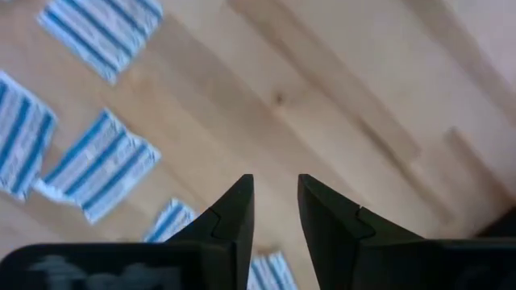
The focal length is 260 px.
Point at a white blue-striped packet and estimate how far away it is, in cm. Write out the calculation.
Pixel: (111, 157)
Opposite edges: (72, 146), (125, 196)
Size in the image = √((125 − 72)² + (196 − 146)²) = 73 px
True size ≈ 5.5 cm
Depth = focal length × true size ÷ size in the image = 260 × 5.5 ÷ 73 = 19.6 cm
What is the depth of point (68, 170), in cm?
20.6
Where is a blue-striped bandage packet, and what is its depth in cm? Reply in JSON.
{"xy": [27, 118], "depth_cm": 19.3}
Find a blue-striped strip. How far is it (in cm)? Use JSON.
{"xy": [81, 144], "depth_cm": 20.0}
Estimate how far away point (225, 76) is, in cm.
18.6
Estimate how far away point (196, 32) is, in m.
0.177
